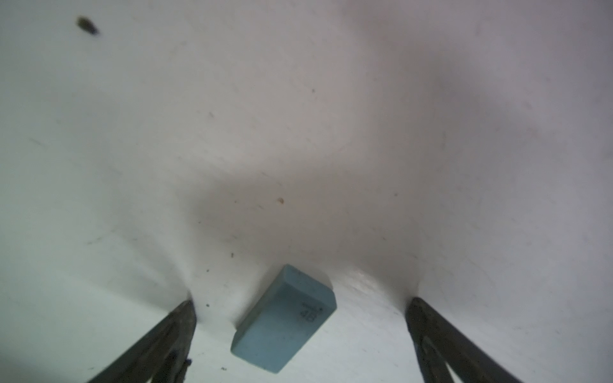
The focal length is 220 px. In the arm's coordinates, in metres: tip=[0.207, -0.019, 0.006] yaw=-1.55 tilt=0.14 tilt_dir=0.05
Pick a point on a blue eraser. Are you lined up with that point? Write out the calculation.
Blue eraser: pixel (285, 318)
Where the gripper would land: (303, 310)
Gap right in the picture ≈ -0.008 m
Gap up in the picture ≈ 0.006 m (as if seen from straight overhead; perspective puts the point's pixel below the landing spot)
Picture right, in the arm's axes = (cos(yaw), sin(yaw)) = (cos(-1.55), sin(-1.55)) = (0.021, -1.000)
Picture up, in the arm's axes = (-sin(yaw), cos(yaw)) = (1.000, 0.021)
Move = gap right * picture right + gap up * picture up = -0.008 * (0.021, -1.000) + 0.006 * (1.000, 0.021) = (0.006, 0.008) m
New position = tip + move = (0.207, -0.019) + (0.006, 0.008) = (0.213, -0.011) m
Distance to move = sqrt(0.006^2 + 0.008^2) = 0.010 m
Lined up (within 0.02 m)? 0.010 < 0.02, so yes
